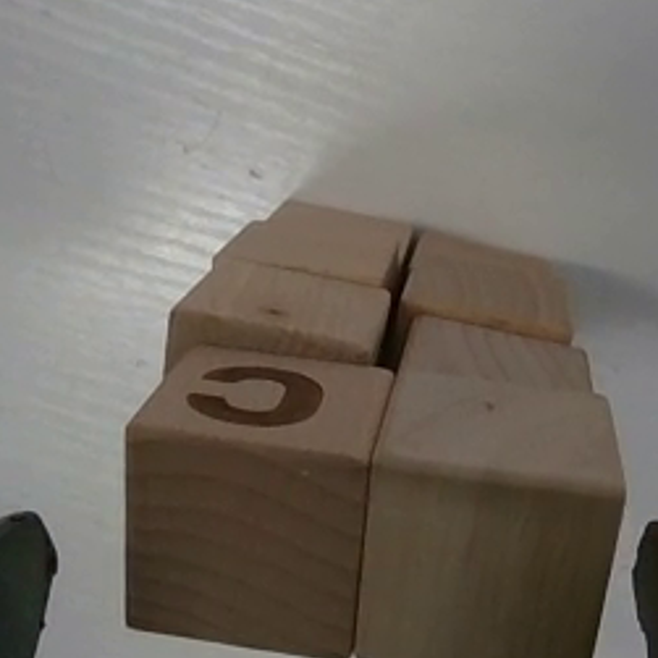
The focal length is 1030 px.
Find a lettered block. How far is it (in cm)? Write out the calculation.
Pixel: (496, 475)
Edge pixels: (371, 512), (614, 547)
Size in pixels = sqrt((614 - 371)^2 + (547 - 512)^2) = 246 px
Real size ≈ 2.9 cm
Depth = focal length * real size / size in pixels = 1030 * 2.9 / 246 = 12.1 cm
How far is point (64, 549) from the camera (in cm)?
27.5
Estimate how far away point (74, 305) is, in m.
0.247
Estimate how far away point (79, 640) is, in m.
0.287
